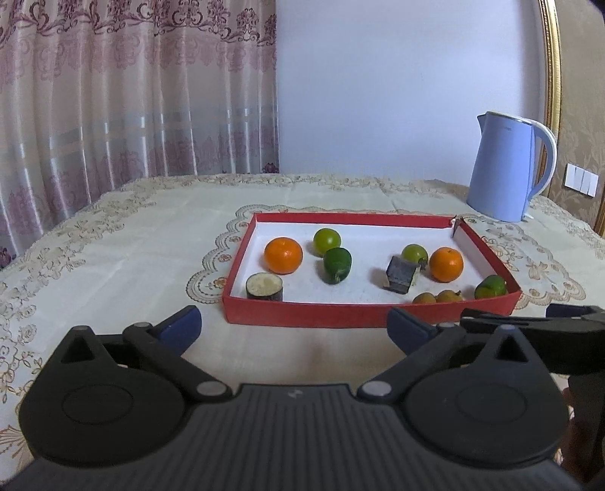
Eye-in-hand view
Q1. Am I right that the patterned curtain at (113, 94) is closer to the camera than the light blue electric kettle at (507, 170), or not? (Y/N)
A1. N

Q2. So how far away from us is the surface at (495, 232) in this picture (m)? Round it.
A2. Approximately 0.43 metres.

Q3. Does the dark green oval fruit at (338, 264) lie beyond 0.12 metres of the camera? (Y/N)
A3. Y

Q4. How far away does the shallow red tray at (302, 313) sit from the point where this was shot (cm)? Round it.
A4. The depth is 23 centimetres.

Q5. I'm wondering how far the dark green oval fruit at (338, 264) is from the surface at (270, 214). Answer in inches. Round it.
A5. Somewhere around 6 inches.

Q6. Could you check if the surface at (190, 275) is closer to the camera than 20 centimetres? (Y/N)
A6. N

